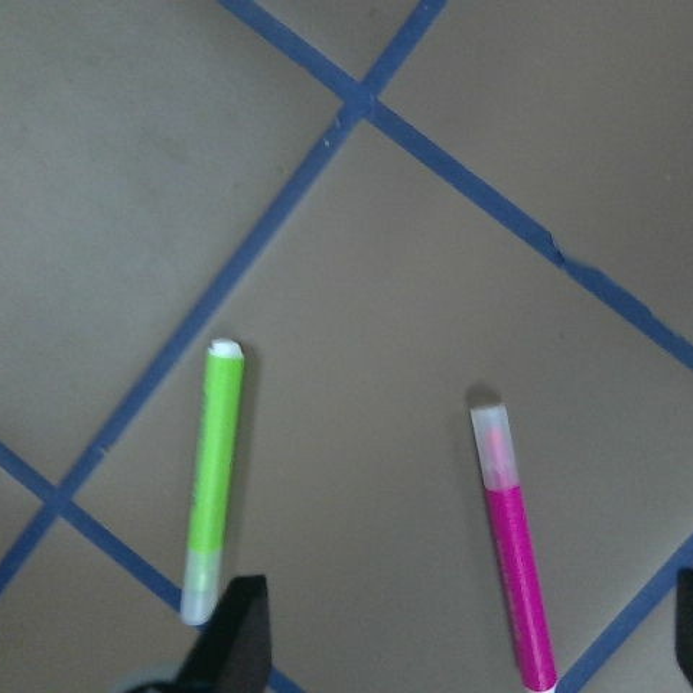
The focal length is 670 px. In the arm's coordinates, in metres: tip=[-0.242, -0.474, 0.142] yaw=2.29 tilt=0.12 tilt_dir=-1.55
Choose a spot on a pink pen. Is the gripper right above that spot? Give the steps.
Pink pen: at (491, 419)
Spot straight below the gripper: (475, 462)
Gap right in the picture ≈ 0.008 m
Gap up in the picture ≈ 0.021 m
Picture right, in the arm's axes = (cos(yaw), sin(yaw)) = (cos(2.29), sin(2.29)) = (-0.659, 0.752)
Picture up, in the arm's axes = (-sin(yaw), cos(yaw)) = (-0.752, -0.659)
Move = gap right · picture right + gap up · picture up = 0.008 · (-0.659, 0.752) + 0.021 · (-0.752, -0.659) = (-0.021, -0.008) m
New position = tip + move = (-0.242, -0.474) + (-0.021, -0.008) = (-0.263, -0.482) m
Length of the move = √((-0.021)² + (-0.008)²) = 0.022 m
Lined up (within 0.02 m)? 0.022 ≥ 0.02, so no
